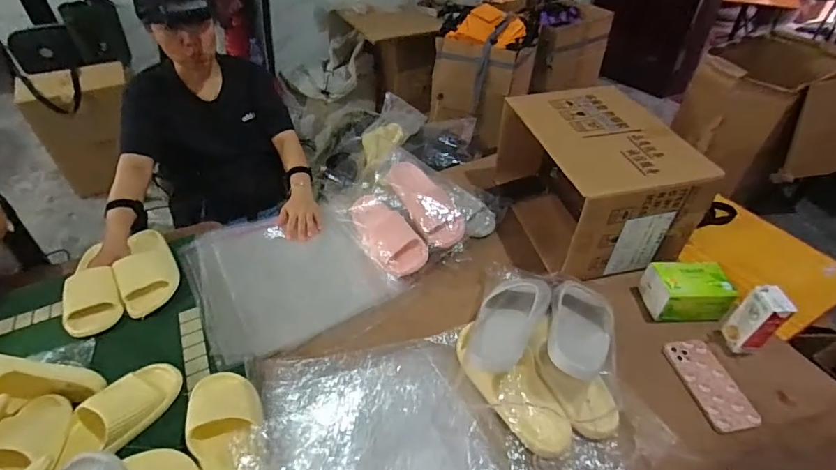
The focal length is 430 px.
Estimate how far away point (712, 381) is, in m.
0.73
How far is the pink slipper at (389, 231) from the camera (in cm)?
96.3
